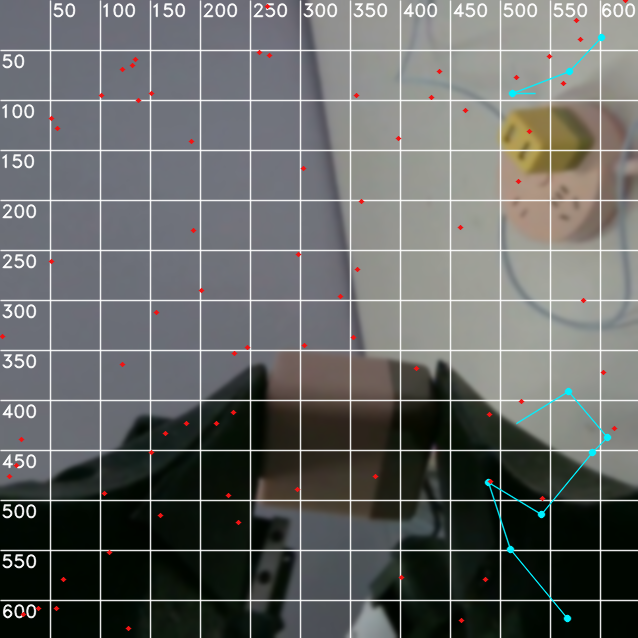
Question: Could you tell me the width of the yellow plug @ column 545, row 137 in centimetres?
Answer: Around 5.9 centimeters, I'd say.

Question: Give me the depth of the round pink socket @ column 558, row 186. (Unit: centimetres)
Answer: Looks like 37.1 centimeters.

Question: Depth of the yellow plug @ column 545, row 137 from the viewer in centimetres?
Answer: 32.6 centimeters or so.

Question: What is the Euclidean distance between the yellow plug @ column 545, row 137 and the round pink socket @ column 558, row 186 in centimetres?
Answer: About 5.5 centimeters.

